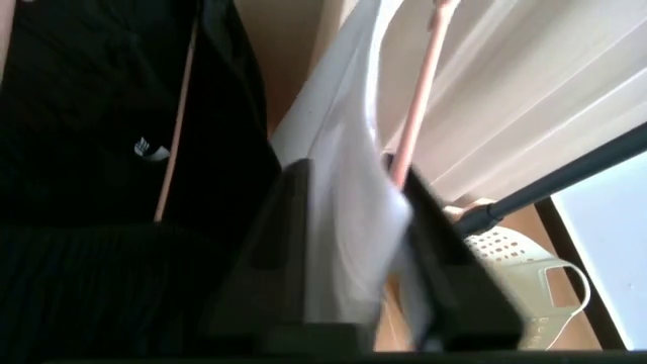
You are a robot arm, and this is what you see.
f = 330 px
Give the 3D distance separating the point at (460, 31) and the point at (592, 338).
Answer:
about 1.446 m
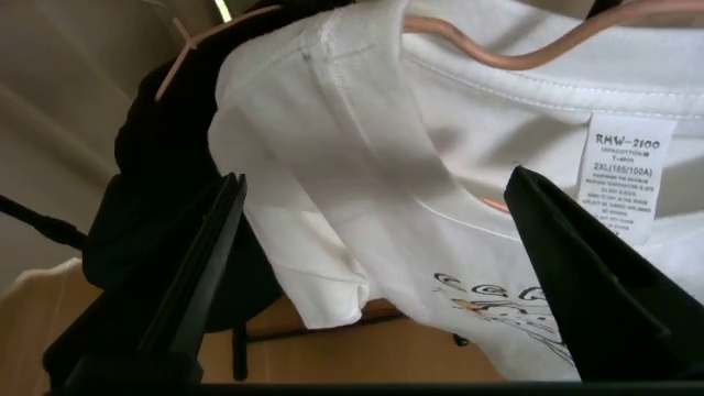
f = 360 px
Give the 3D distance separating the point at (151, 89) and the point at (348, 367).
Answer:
about 1.104 m
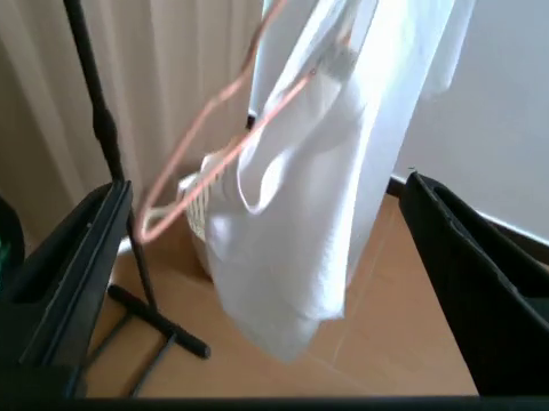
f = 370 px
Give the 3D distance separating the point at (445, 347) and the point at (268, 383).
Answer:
about 0.624 m
